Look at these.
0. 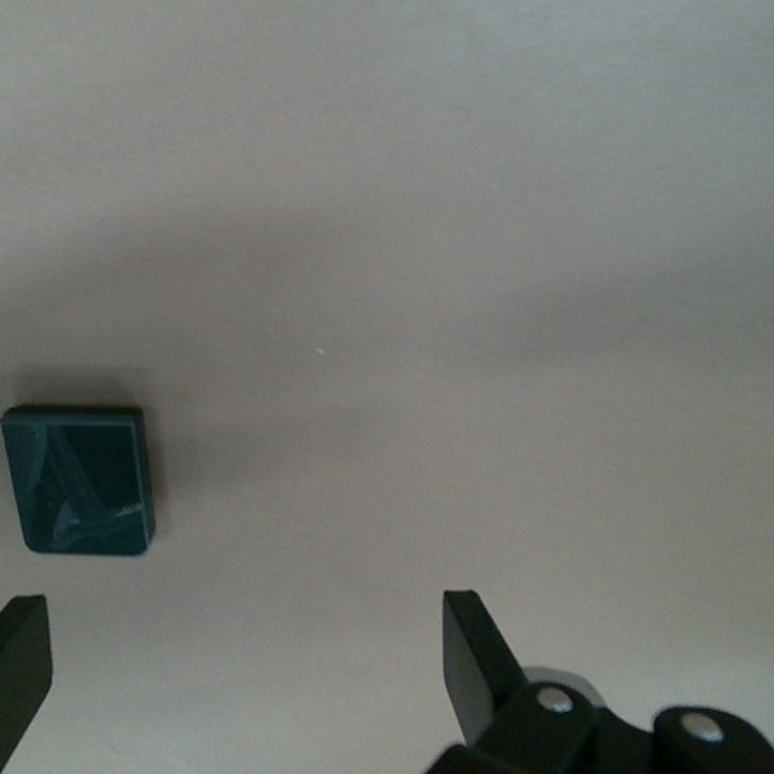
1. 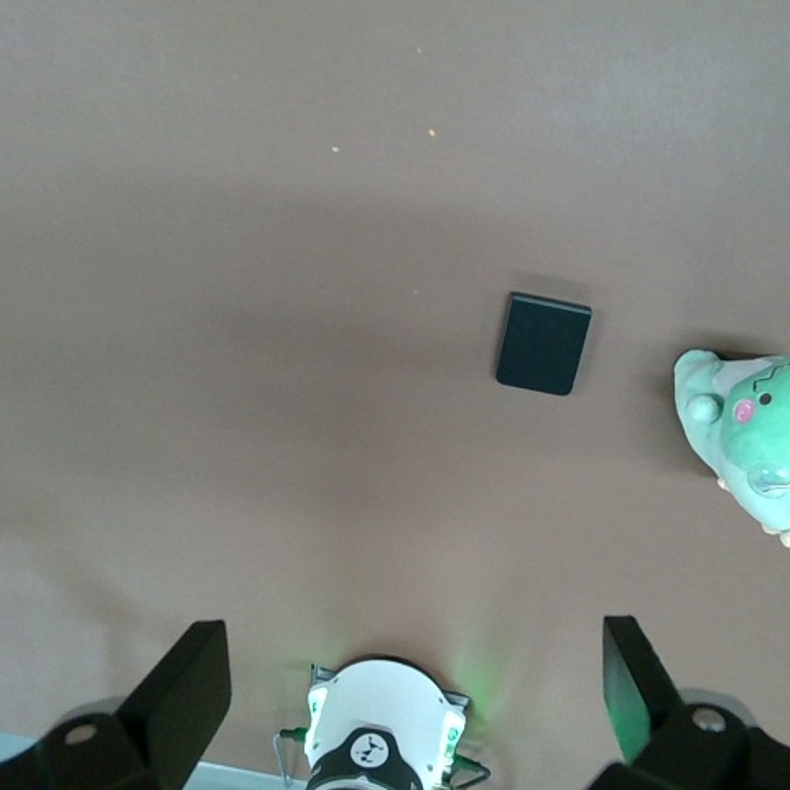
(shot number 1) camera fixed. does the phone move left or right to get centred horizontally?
left
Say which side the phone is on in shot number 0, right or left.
left
